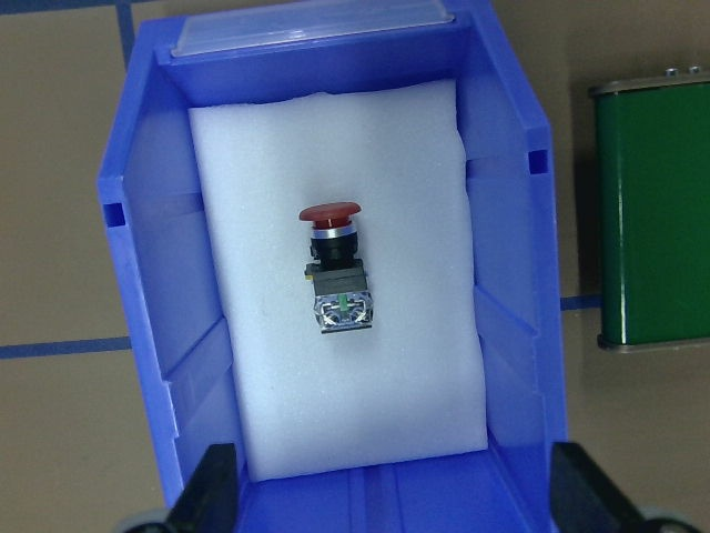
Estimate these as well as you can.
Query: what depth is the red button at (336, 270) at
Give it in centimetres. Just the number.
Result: 31.1
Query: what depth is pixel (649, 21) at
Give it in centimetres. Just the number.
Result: 34.9
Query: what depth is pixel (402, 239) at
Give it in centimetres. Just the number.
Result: 34.0
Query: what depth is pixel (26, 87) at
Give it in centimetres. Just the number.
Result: 34.6
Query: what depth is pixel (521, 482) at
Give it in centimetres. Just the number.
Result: 29.6
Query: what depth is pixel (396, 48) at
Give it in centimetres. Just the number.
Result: 29.3
